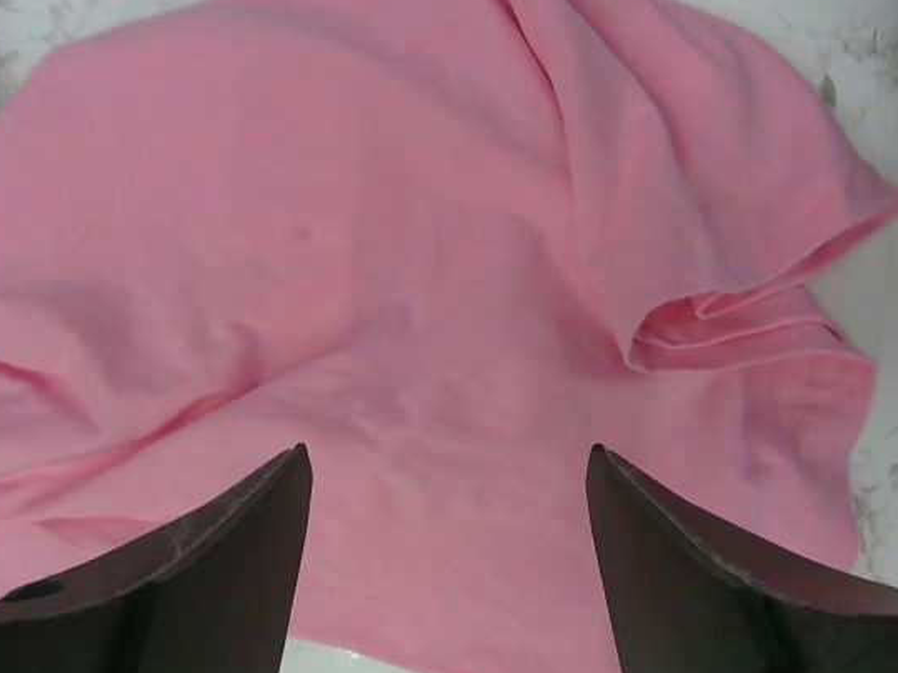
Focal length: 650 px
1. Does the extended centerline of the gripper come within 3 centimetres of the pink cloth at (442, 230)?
no
